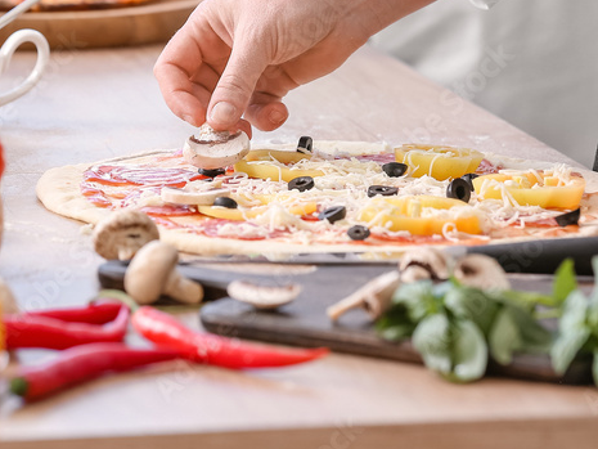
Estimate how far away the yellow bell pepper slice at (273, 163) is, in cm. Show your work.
Endpoints: (234, 164), (323, 170)
True size ≈ 5.1 cm
Size in the image = sqrt((323 - 234)^2 + (170 - 164)^2) = 89 px
Focal length ≈ 3310 px
Distance from the camera = focal length * true size / size in the image = 3310 * 5.1 / 89 = 189.7 cm
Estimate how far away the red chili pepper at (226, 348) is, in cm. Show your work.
Endpoints: (134, 311), (323, 356)
True size ≈ 9.5 cm
Size in the image = sqrt((323 - 134)^2 + (356 - 311)^2) = 194 px
Distance from the camera = focal length * true size / size in the image = 3310 * 9.5 / 194 = 162.1 cm
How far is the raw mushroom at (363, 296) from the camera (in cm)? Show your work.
Endpoints: (329, 317), (399, 273)
True size ≈ 4.0 cm
Size in the image = sqrt((399 - 329)^2 + (317 - 273)^2) = 83 px
Distance from the camera = focal length * true size / size in the image = 3310 * 4.0 / 83 = 159.5 cm
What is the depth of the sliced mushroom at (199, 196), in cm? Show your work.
Endpoints: (160, 192), (229, 194)
True size ≈ 3.7 cm
Size in the image = sqrt((229 - 160)^2 + (194 - 192)^2) = 69 px
Distance from the camera = focal length * true size / size in the image = 3310 * 3.7 / 69 = 177.5 cm
